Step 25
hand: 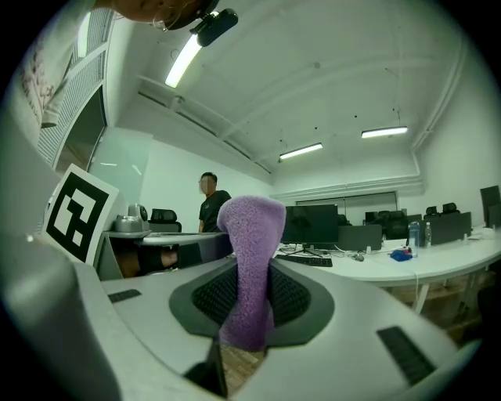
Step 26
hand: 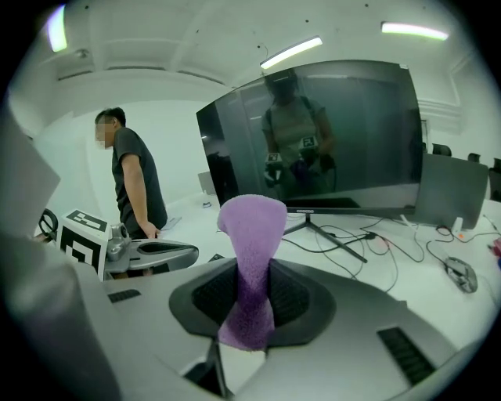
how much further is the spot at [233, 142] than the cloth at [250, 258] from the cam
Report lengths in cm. 22 cm
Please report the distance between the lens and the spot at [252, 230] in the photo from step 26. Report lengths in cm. 10 cm
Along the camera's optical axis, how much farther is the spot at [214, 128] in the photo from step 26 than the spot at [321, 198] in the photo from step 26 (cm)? 5 cm
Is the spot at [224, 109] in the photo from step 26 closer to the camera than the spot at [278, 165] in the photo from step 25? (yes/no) Yes
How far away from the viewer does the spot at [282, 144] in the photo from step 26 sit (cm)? 26 cm
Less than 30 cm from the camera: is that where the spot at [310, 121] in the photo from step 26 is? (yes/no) Yes
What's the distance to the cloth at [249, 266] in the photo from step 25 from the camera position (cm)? 9 cm
